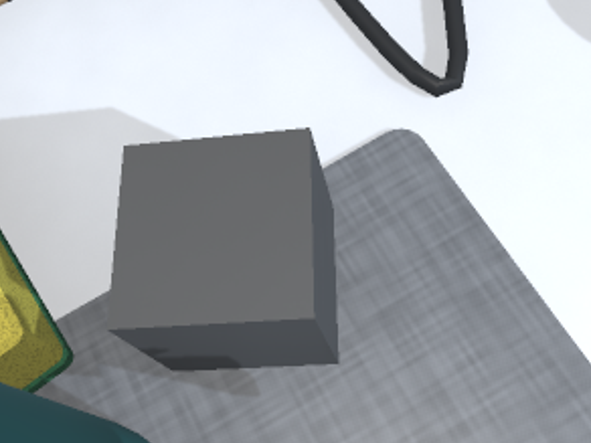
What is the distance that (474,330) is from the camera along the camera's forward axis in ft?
0.656

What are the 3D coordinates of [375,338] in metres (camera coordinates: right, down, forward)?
(0.022, 0.033, 0.204)

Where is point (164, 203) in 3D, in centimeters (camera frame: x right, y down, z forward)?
(-3.2, -0.4, 17.6)

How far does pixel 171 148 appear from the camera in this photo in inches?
7.18

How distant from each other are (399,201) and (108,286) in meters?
0.094

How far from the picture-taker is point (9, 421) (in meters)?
0.122

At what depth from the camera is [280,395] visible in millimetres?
202

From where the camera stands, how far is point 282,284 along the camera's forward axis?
163 millimetres

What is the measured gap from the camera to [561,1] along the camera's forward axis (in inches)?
9.39

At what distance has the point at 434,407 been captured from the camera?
7.63 inches

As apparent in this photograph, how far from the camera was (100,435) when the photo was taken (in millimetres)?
162
